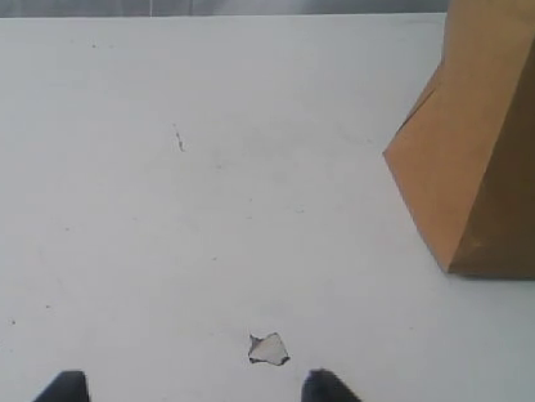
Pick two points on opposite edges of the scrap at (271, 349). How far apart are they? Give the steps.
Actual span: about 2.0 cm
Opposite edges: (250, 349), (286, 349)
Span in pixels = 286 - 250 = 36 px
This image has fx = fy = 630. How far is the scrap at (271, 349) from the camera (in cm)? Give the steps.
Depth = focal length * actual span / span in pixels = 630 * 2.0 / 36 = 35.0 cm
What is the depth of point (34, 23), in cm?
67.7
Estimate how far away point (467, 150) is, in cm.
37.3
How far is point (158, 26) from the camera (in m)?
0.686
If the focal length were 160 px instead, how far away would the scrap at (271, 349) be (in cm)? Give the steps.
Depth = focal length * actual span / span in pixels = 160 * 2.0 / 36 = 8.9 cm
